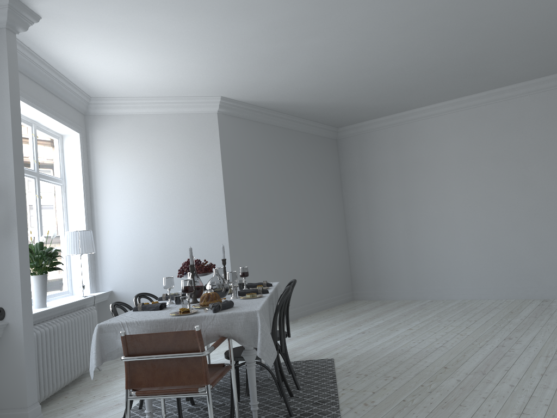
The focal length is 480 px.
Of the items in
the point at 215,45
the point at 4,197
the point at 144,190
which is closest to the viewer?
the point at 4,197

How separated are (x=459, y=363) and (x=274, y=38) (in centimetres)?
364

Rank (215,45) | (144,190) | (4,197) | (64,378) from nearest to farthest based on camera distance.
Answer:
(4,197)
(64,378)
(215,45)
(144,190)

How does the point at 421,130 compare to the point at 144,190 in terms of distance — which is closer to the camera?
the point at 144,190

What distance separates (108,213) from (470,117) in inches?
233

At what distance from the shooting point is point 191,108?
6.68m

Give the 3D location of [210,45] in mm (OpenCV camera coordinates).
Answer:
(-709, -1699, 5013)

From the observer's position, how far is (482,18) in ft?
16.4

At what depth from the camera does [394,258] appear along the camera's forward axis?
29.0ft

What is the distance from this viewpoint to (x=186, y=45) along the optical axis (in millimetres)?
4955

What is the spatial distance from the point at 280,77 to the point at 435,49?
1.90m

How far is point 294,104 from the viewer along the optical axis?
294 inches

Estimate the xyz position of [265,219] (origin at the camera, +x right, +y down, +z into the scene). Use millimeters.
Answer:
(-205, 155, 7426)

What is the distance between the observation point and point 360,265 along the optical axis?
30.3 feet

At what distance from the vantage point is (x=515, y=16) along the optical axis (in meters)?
5.02

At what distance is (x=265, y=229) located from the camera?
292 inches

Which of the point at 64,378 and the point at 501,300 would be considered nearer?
the point at 64,378

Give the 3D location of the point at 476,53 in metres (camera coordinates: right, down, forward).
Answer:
(2.46, -1.93, 6.00)

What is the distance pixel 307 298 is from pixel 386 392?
14.2 feet

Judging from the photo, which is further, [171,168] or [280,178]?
[280,178]

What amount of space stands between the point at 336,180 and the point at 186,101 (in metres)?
3.77

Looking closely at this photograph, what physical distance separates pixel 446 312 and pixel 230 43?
484 centimetres

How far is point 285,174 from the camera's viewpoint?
8.01 m
